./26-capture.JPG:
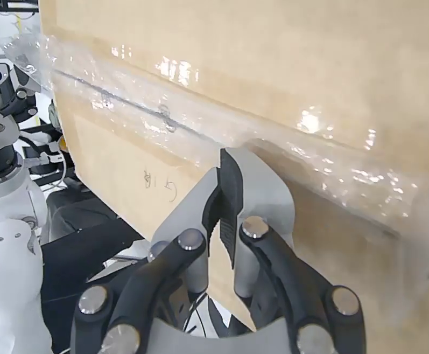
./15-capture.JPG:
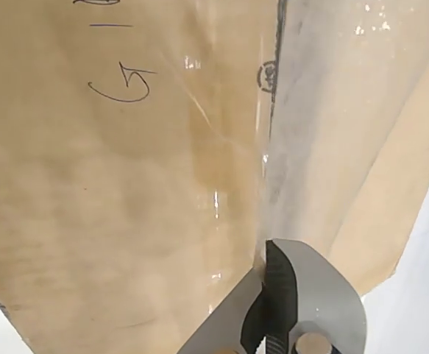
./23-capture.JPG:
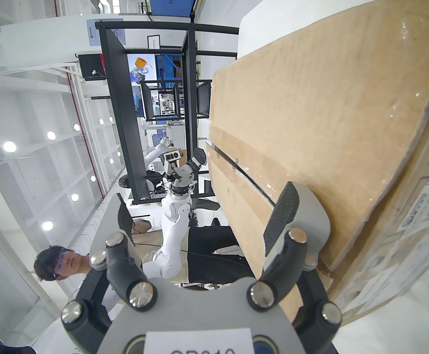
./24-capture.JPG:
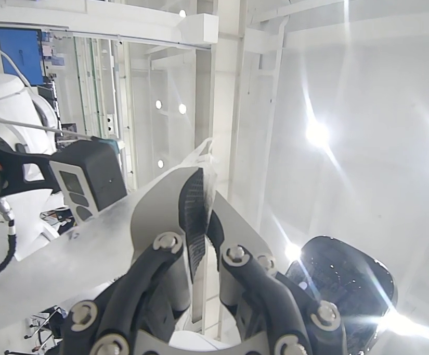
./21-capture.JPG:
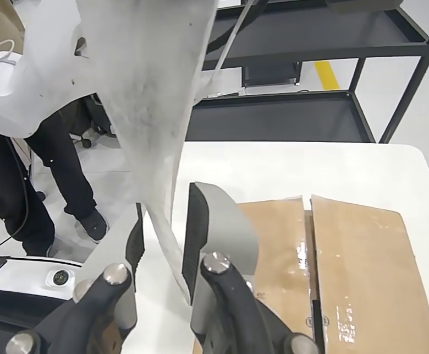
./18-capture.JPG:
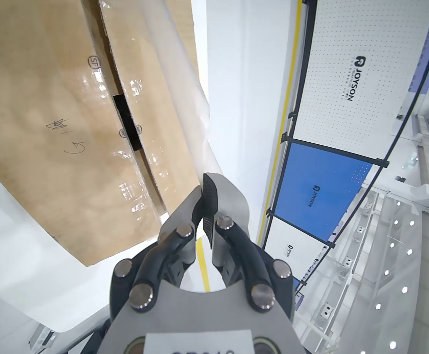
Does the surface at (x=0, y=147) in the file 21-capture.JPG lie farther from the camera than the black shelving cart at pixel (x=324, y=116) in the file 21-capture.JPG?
nope
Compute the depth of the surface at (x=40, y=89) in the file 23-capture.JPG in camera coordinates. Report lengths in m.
Its depth is about 3.42 meters.
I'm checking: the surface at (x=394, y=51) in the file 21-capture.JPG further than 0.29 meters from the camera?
yep
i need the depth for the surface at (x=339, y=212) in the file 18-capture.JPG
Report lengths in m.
Its depth is about 2.16 meters.
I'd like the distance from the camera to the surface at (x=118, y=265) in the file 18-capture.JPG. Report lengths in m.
Estimated at 0.07 meters.
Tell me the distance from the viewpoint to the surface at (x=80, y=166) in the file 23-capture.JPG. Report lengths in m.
It's about 4.74 meters away.
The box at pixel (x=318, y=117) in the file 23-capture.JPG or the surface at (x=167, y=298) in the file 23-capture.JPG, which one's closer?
Pretty sure it's the surface at (x=167, y=298) in the file 23-capture.JPG.
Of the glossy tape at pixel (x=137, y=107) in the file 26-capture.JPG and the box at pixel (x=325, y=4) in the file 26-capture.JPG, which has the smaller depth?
It's the box.
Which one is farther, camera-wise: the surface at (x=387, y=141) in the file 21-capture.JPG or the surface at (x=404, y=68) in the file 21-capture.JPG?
The surface at (x=404, y=68) in the file 21-capture.JPG is deeper.
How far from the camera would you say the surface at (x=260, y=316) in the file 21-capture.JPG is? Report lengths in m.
0.07 meters or so.
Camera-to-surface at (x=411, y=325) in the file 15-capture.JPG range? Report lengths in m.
The camera is 2.05 meters from the surface at (x=411, y=325) in the file 15-capture.JPG.
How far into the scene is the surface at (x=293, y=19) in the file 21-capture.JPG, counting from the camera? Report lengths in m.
It's about 0.84 meters away.
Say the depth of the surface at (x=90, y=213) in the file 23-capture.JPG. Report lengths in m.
4.83 meters.
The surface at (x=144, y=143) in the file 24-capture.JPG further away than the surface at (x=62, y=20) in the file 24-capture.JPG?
yep
